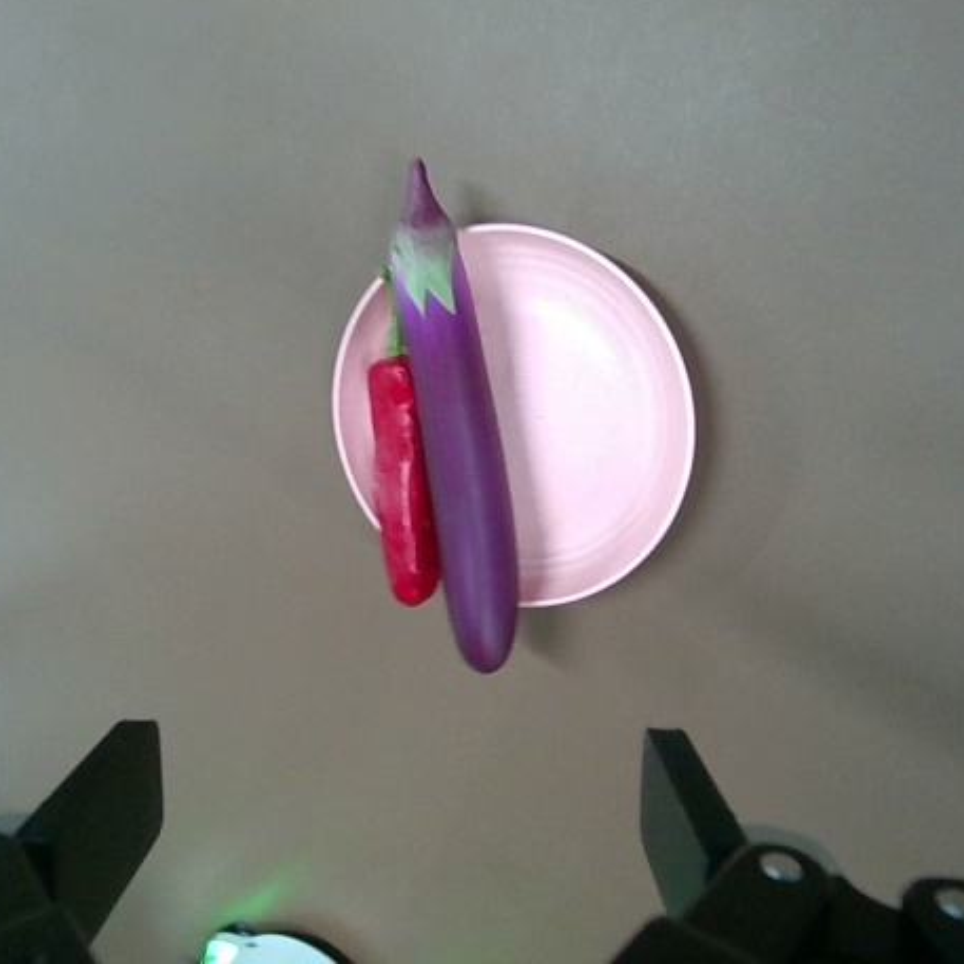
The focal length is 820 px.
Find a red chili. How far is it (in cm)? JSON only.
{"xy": [401, 505], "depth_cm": 43.6}
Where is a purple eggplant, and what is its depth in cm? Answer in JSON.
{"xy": [463, 446], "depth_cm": 39.3}
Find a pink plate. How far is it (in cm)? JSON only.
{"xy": [589, 382], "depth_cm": 41.2}
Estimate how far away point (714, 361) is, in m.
0.387
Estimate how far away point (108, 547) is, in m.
0.606
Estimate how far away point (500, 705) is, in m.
0.487
